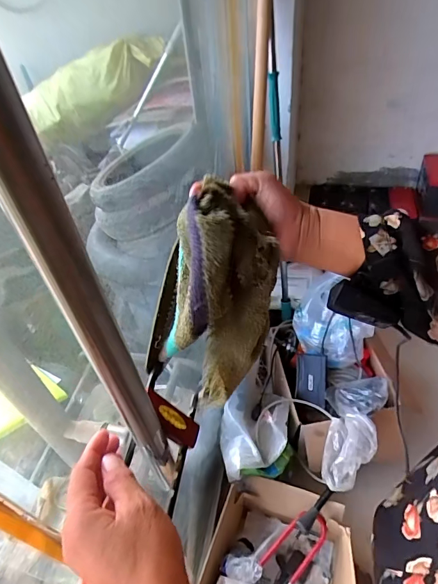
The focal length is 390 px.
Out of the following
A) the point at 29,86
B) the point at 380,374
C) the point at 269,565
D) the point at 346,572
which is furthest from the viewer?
the point at 29,86

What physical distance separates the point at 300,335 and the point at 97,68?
1.484 meters

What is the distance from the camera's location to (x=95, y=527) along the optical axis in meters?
0.260

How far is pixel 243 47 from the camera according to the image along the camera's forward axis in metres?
0.955

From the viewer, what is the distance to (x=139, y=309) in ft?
4.312

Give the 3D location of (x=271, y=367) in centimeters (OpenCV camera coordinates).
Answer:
(18.5, 26.5, 137.7)

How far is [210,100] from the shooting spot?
119.7 centimetres

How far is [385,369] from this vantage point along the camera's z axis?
4.112 ft

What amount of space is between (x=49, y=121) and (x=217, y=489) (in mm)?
1943

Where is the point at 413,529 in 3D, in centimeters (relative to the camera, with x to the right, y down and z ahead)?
(14.2, 17.4, 28.8)

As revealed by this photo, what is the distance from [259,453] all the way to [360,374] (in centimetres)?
44.8

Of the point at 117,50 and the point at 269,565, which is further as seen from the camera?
the point at 117,50

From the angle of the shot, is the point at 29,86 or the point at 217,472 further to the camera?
the point at 29,86

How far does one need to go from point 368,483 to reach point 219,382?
3.600ft

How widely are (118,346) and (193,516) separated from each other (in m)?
0.987

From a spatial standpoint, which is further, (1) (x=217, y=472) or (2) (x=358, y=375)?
(2) (x=358, y=375)

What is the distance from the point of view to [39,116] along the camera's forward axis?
206.6 centimetres

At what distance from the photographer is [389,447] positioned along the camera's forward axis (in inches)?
49.98

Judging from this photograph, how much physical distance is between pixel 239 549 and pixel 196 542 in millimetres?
133

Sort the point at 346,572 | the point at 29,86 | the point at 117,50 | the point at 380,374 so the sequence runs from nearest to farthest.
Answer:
the point at 346,572 → the point at 380,374 → the point at 117,50 → the point at 29,86

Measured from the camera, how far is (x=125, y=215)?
101.9cm

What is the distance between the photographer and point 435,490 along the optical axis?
27.3 centimetres

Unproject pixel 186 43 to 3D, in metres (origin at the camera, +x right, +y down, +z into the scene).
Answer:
(-0.089, -0.682, 1.083)
